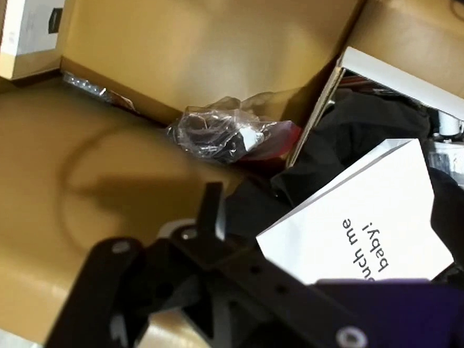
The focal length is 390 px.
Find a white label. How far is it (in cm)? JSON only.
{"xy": [29, 37], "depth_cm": 72.1}
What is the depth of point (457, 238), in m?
0.142
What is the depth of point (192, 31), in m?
0.800
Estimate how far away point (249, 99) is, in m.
0.831
